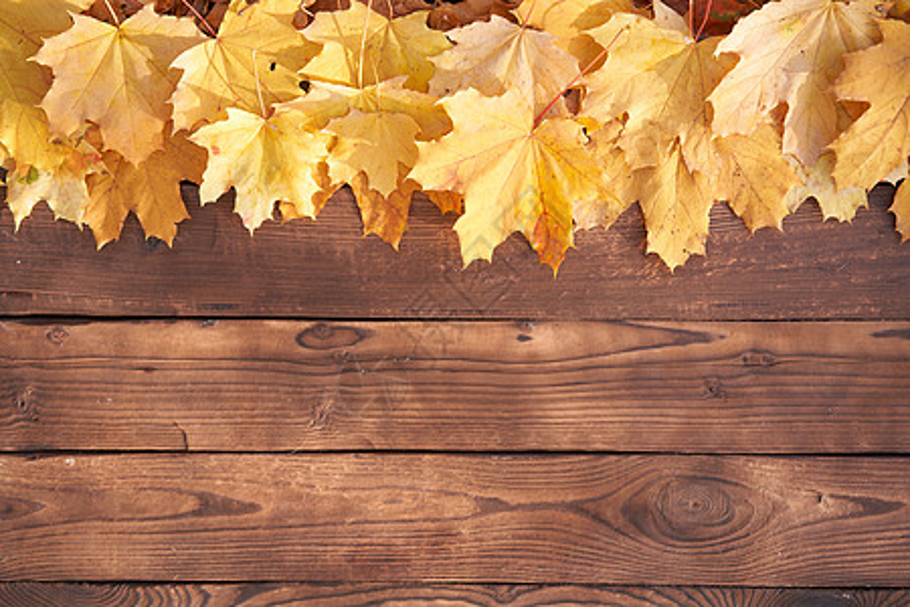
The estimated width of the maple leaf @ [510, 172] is 12 centimetres.
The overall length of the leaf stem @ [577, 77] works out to 10 centimetres.
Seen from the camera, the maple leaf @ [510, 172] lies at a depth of 70 centimetres.
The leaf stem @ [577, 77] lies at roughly 68 centimetres from the camera.
